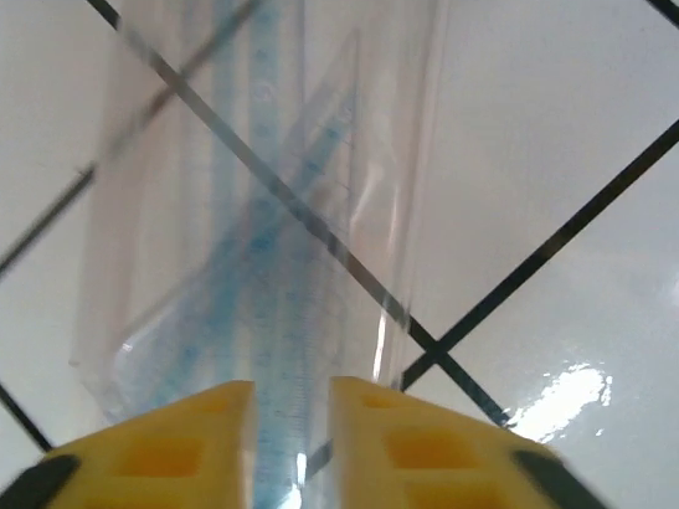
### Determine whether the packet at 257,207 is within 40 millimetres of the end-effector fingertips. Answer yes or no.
no

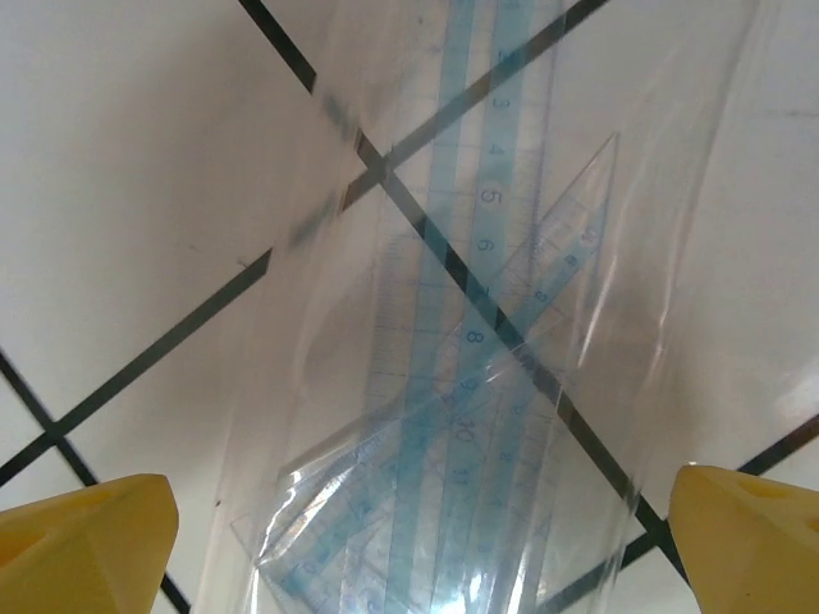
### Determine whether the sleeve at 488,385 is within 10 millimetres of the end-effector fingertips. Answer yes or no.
no

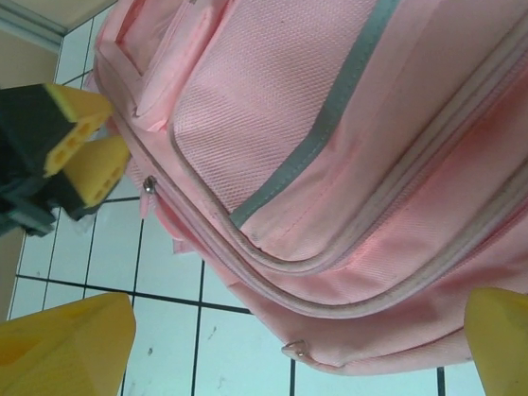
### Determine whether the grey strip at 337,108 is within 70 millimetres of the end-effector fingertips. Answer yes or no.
no

